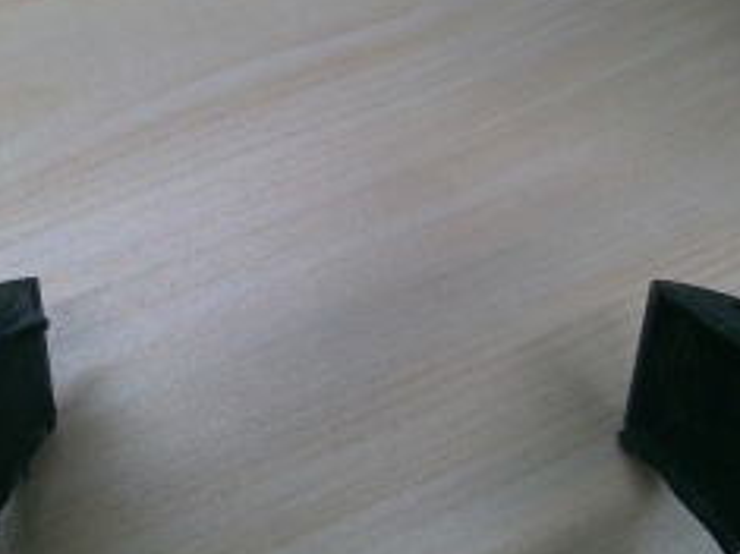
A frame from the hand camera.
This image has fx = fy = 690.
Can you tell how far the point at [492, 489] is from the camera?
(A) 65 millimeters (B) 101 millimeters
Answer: B
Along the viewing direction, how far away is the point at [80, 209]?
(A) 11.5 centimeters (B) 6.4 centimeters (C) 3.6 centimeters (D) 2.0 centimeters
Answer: A
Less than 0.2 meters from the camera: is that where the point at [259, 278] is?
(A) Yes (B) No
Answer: A
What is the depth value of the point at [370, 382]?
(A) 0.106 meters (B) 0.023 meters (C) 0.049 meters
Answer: A
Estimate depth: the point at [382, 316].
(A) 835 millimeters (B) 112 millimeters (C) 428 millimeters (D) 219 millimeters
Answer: B
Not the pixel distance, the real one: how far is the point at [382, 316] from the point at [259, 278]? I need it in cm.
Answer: 2.1 centimeters.
